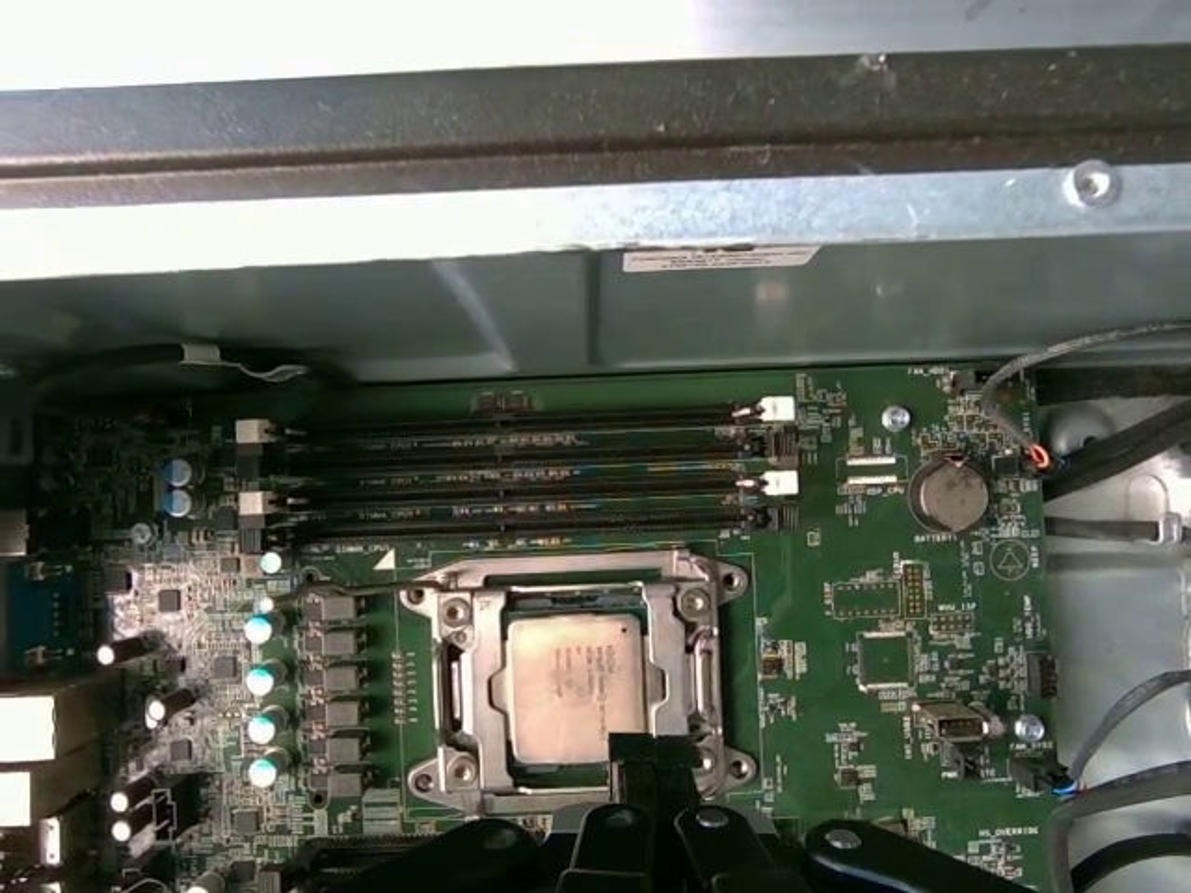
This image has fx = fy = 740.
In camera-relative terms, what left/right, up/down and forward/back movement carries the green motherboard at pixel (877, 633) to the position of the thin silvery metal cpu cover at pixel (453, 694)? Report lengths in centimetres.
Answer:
left: 12.6 centimeters, down: 1.7 centimeters, back: 0.4 centimeters
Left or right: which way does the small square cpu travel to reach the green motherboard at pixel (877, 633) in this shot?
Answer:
right
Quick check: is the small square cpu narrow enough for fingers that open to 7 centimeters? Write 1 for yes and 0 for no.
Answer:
1
